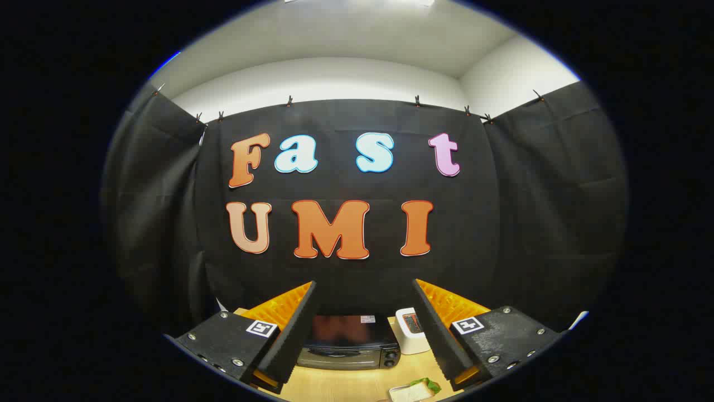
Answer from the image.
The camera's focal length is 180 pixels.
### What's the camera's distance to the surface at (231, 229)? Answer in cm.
It's roughly 81.1 cm from the lens.

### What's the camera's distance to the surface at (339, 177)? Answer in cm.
It's roughly 84.3 cm from the lens.

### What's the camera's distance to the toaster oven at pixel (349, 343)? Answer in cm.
It's roughly 36.6 cm from the lens.

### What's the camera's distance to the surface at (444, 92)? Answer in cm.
It's roughly 121.2 cm from the lens.

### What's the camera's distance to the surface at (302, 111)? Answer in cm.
It's roughly 88.6 cm from the lens.

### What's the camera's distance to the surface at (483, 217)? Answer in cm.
It's roughly 86.5 cm from the lens.

